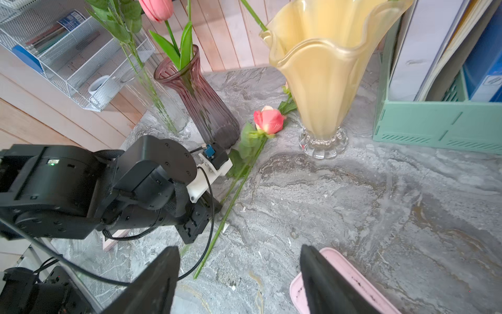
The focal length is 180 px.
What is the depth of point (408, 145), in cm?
30.9
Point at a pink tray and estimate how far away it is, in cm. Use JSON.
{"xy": [353, 276], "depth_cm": 22.7}
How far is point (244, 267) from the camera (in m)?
0.308
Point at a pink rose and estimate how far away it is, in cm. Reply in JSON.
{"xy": [269, 119], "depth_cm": 38.2}
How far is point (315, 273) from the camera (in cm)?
7.8
